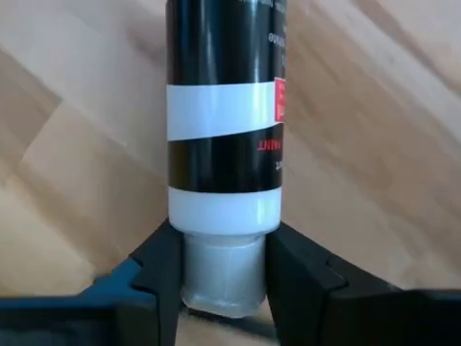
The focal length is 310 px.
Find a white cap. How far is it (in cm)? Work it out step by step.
Position in the image: (223, 291)
Endpoints: (184, 276), (263, 276)
Size in pixels = 263 - 184 = 79 px
Physical size ≈ 2.3 cm
Depth = focal length * physical size / size in pixels = 310 * 2.3 / 79 = 9.0 cm
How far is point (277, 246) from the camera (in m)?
0.082
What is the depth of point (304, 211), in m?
0.118
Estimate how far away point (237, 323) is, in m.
0.126
